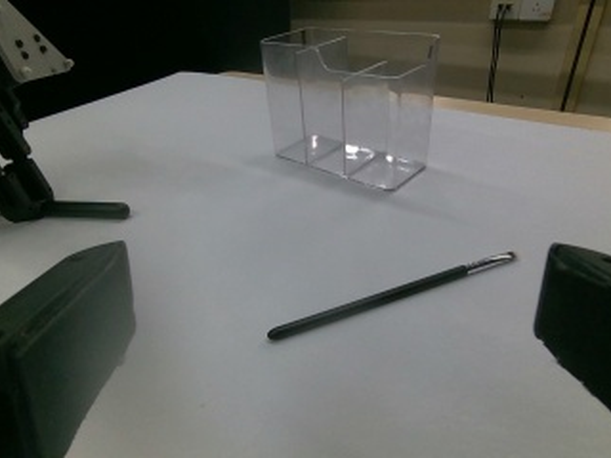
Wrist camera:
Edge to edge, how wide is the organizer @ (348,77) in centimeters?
13.0
